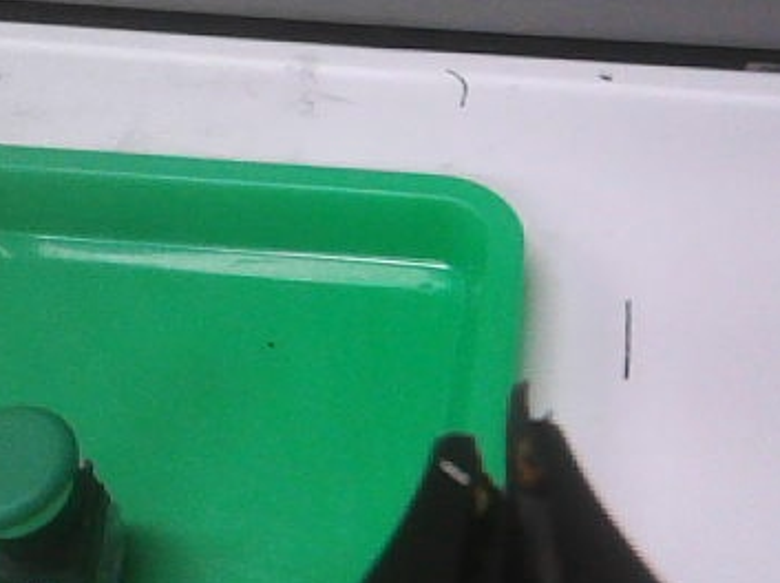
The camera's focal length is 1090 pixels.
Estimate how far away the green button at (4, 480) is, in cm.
30.3
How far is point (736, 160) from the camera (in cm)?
48.6
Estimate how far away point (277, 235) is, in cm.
44.1
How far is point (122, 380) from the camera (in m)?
0.40
